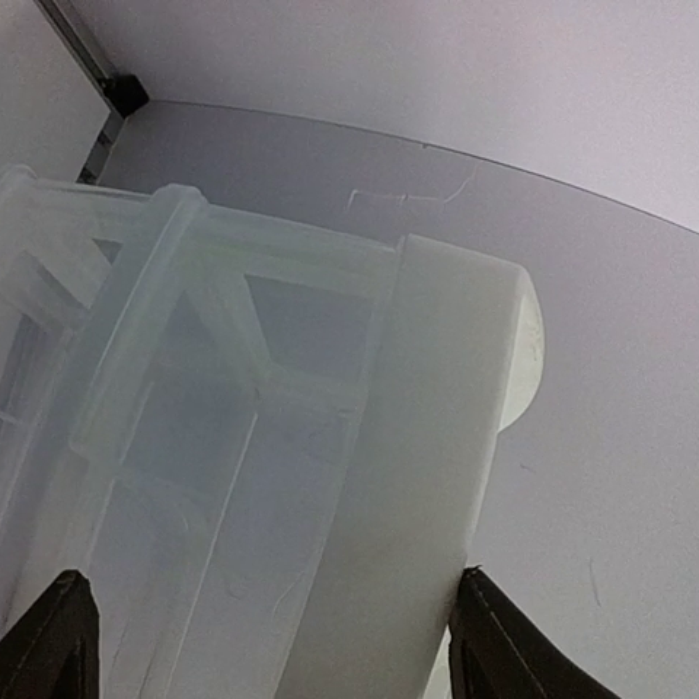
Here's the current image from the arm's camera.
> How far do I need to slide sideways to line up with the white drawer organizer at (x=430, y=437) in centimetres? Reply in plain English.
The side-to-side move that centers the gripper on the white drawer organizer at (x=430, y=437) is 2.8 cm to the right.
> Forward gap along the tool axis between gripper tips and the white drawer organizer at (x=430, y=437) in centimetres? Reply in plain English.
Only counting the approach direction, the white drawer organizer at (x=430, y=437) is forward of the fingertip plane by 1.3 cm.
> wrist cam: the white drawer organizer at (x=430, y=437) above or below the jaws' center line, how far
Use centimetres. Reply in plain English.
The gripper-frame vertical offset from the gripper line to the white drawer organizer at (x=430, y=437) comes out to 3.3 cm up.
